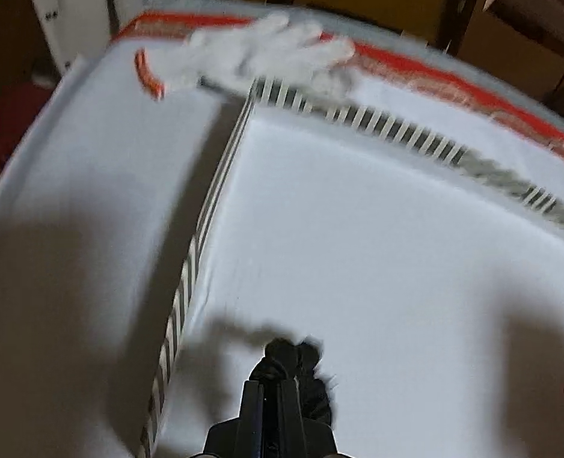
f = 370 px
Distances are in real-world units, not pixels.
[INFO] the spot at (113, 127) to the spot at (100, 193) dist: 0.057 m
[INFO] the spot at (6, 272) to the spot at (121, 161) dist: 0.096 m
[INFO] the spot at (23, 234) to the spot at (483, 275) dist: 0.288 m
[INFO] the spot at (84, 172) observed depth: 0.203 m
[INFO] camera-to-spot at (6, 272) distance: 0.160 m
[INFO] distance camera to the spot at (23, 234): 0.174 m
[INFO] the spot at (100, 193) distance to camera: 0.197 m
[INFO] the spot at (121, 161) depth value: 0.212 m
